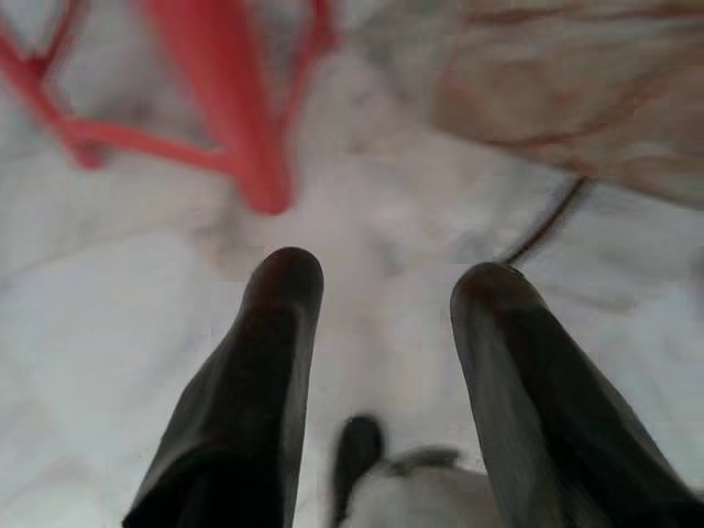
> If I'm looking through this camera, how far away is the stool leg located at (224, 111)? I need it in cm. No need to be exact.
Depth: 42 cm.
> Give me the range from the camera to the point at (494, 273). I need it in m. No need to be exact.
About 0.10 m from the camera.
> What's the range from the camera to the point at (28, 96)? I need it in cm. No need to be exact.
It's about 50 cm away.
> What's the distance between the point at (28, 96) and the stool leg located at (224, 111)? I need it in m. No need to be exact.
Looks like 0.26 m.
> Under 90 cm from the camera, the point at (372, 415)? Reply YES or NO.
YES.
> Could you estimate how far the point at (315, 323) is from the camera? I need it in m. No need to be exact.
Roughly 0.10 m from the viewpoint.
